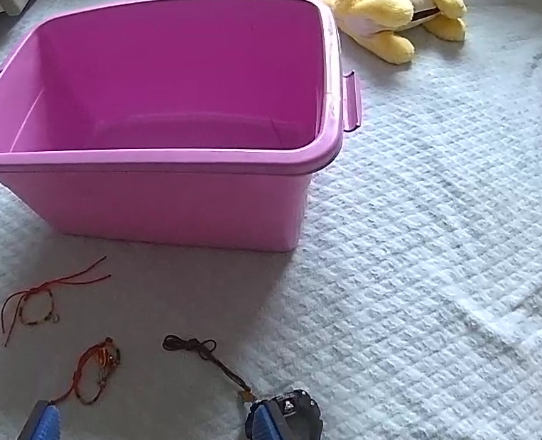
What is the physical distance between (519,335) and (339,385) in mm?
221

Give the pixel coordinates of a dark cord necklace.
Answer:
[204, 356]

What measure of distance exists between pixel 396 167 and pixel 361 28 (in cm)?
25.5

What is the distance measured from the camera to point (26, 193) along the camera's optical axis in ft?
1.319

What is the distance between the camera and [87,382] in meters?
0.403

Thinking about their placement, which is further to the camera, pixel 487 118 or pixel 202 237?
pixel 487 118

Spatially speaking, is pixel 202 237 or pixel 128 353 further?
pixel 202 237

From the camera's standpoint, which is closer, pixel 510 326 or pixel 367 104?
pixel 510 326

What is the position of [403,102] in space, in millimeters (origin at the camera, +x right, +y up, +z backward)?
(198, 174, -602)

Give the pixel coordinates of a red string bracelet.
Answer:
(40,307)

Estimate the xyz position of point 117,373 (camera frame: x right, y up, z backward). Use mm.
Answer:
(-155, -157, -408)

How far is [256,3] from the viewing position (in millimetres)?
449

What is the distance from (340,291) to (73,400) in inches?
11.99

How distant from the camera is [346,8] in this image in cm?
63.9

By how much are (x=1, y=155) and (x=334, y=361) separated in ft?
1.213

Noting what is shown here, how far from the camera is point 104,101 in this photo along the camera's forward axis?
578 mm

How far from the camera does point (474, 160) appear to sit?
55.3 centimetres

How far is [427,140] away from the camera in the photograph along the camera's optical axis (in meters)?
0.563

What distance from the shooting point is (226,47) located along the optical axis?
499 mm

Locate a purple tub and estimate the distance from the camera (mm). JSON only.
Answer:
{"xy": [161, 163], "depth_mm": 315}
